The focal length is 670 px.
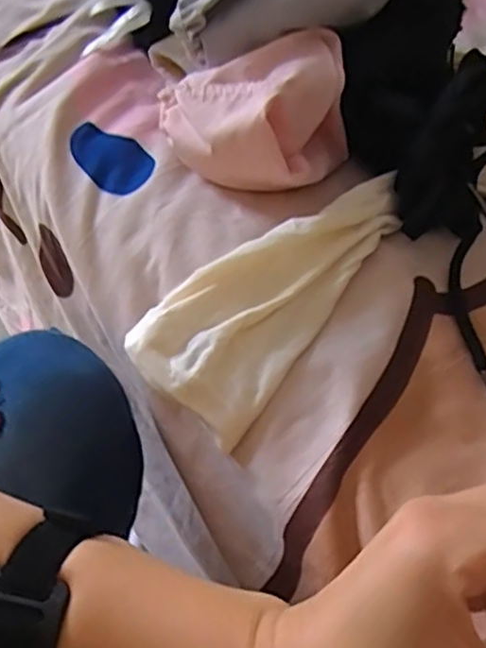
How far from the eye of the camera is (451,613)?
0.199 meters

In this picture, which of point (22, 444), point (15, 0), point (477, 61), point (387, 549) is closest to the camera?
point (387, 549)

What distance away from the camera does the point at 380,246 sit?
370mm

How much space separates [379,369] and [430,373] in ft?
0.095

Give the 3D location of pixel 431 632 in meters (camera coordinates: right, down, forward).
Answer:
(0.055, 0.089, 0.200)

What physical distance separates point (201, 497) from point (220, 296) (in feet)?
0.376

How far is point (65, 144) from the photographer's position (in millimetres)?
418

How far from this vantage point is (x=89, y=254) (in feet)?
1.302

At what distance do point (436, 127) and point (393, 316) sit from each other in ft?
0.345

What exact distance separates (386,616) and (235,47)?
1.018ft

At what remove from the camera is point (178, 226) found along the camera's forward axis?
38.0cm

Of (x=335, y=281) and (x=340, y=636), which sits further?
(x=335, y=281)

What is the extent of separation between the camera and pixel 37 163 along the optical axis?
421 millimetres

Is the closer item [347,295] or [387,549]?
[387,549]

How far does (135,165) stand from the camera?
1.338 ft

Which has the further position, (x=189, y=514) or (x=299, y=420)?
(x=189, y=514)

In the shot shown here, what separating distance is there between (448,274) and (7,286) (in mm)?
399

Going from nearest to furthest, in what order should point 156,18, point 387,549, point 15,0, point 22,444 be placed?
point 387,549 → point 22,444 → point 156,18 → point 15,0

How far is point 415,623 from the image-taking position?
201 millimetres

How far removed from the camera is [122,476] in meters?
0.383

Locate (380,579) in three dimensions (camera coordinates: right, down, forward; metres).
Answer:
(0.042, 0.079, 0.212)

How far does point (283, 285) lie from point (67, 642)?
0.190 metres

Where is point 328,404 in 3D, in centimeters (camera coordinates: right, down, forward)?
(4.2, 3.9, 32.9)
